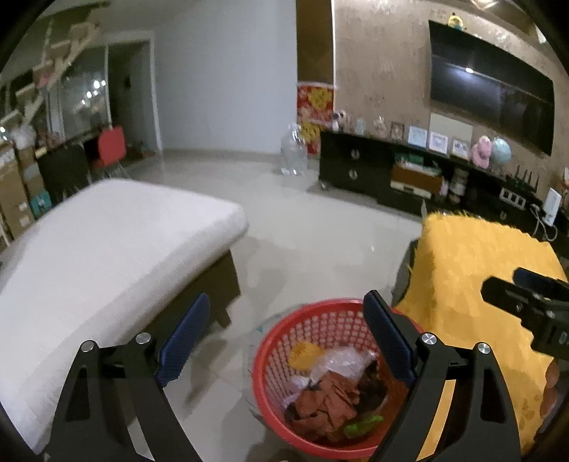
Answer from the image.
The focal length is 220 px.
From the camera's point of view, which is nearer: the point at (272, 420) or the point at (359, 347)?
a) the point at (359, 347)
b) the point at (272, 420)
b)
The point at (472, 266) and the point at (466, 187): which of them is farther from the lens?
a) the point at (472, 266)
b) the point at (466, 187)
b)
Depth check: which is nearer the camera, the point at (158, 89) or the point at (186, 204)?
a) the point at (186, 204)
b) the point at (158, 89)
a)
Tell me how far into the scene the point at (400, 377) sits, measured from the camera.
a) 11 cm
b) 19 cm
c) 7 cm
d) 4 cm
c)
